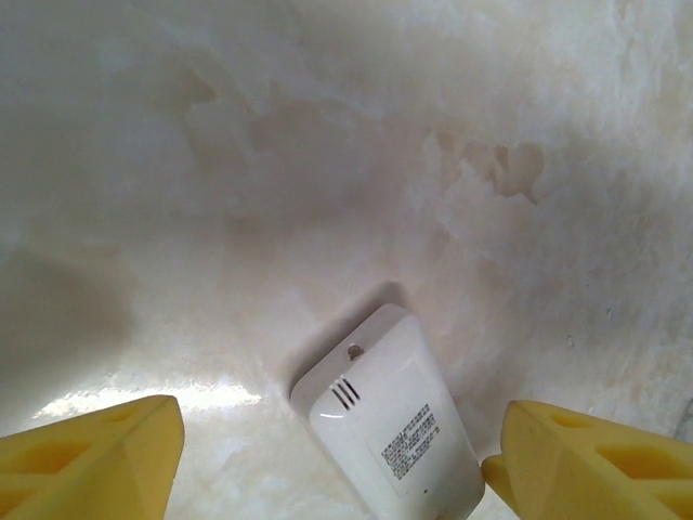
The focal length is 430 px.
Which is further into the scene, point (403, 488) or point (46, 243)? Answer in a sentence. In terms of distance to the camera, between point (403, 488) and point (46, 243) the larger belongs to point (403, 488).
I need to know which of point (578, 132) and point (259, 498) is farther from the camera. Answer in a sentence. In this photo, of point (578, 132) and point (259, 498), the more distant one is point (578, 132).
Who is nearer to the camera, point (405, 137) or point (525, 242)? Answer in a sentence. In the comparison between point (405, 137) and point (525, 242), the closer to the camera is point (405, 137).
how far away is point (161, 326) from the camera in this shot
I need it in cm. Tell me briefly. Looking through the camera, point (161, 326) is about 11.6 centimetres away.
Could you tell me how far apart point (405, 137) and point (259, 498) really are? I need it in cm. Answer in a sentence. Point (259, 498) lies at a distance from point (405, 137) of about 13.8 centimetres.
